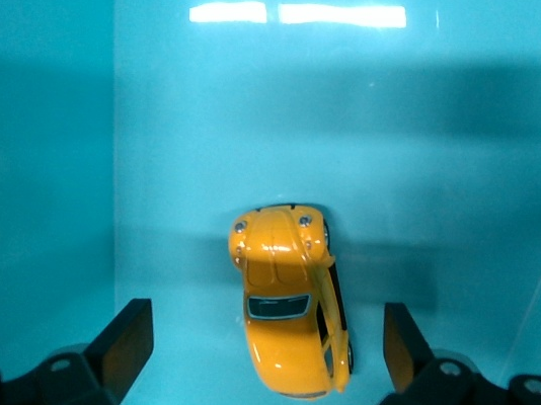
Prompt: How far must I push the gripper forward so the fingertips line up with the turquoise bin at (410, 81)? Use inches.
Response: 0.5

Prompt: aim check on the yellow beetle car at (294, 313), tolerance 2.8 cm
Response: yes

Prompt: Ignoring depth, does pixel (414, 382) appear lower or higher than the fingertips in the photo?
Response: lower

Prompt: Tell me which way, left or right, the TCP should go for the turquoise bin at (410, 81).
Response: right

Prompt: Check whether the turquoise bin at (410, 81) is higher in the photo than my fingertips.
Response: yes

